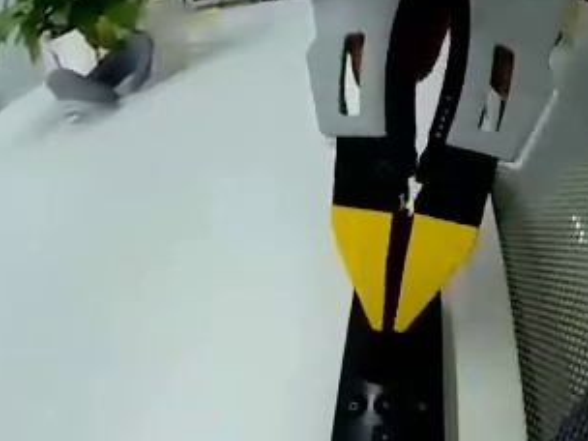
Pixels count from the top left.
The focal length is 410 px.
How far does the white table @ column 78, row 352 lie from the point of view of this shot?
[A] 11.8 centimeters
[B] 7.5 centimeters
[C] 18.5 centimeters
[C]
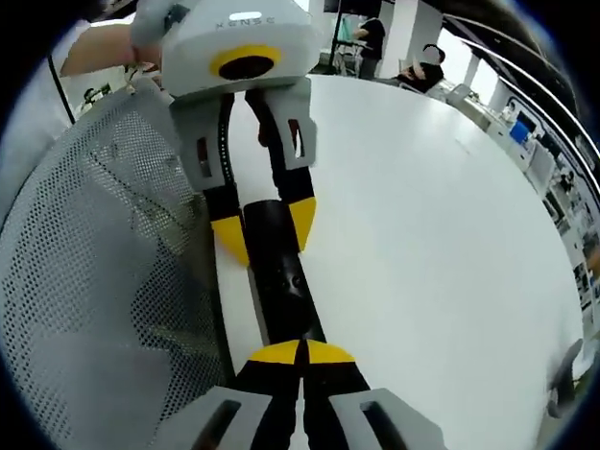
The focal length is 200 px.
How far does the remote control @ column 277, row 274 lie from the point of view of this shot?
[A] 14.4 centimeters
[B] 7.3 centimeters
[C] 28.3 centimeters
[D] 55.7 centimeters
[A]
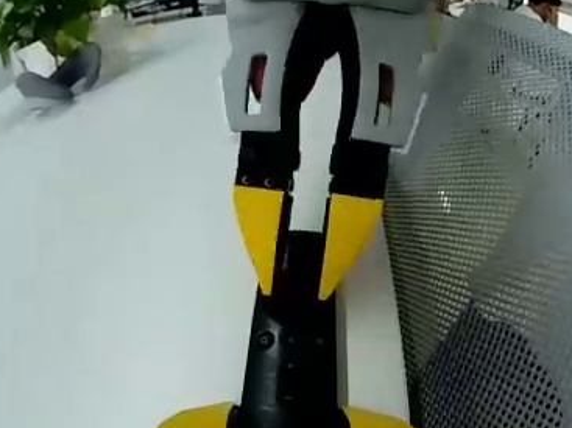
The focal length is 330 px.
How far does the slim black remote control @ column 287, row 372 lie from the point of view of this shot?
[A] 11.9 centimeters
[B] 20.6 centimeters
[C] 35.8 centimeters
[A]
